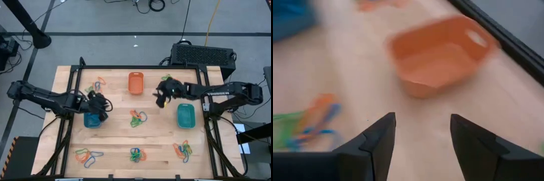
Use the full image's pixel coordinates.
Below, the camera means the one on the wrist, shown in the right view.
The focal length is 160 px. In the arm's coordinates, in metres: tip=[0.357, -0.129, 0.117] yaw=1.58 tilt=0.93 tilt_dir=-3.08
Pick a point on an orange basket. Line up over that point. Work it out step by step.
Orange basket: at (441, 55)
Where the gripper would land: (423, 156)
Gap right in the image: about 0.040 m
Gap up in the image: about 0.175 m
Image right, in the arm's axes = (cos(yaw), sin(yaw)) = (cos(1.58), sin(1.58)) = (-0.009, 1.000)
Image up, in the arm's axes = (-sin(yaw), cos(yaw)) = (-1.000, -0.009)
Move = gap right * image right + gap up * image up = 0.040 * (-0.009, 1.000) + 0.175 * (-1.000, -0.009) = (-0.175, 0.038) m
New position = tip + move = (0.357, -0.129) + (-0.175, 0.038) = (0.182, -0.091) m
Distance to move = sqrt((-0.175)^2 + 0.038^2) = 0.179 m
Lined up before the move (within 0.02 m)? 0.179 >= 0.02, so no
